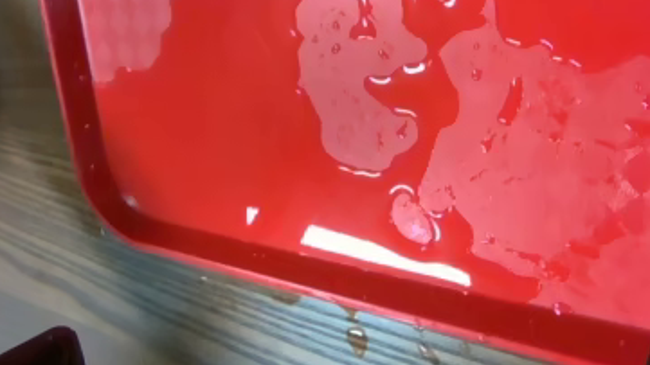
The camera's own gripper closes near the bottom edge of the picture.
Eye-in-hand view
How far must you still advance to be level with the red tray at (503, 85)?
About 14.4 centimetres, forward only.
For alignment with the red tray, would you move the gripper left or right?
Confirmed: right.
